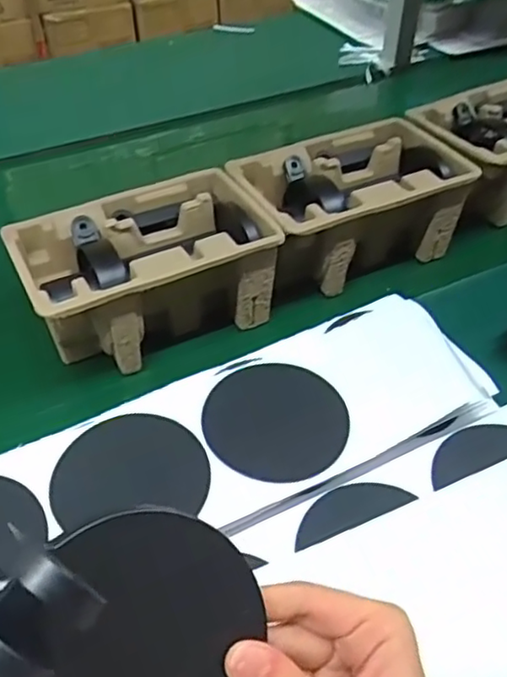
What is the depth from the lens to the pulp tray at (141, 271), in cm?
60.0
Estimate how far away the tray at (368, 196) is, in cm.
67.2
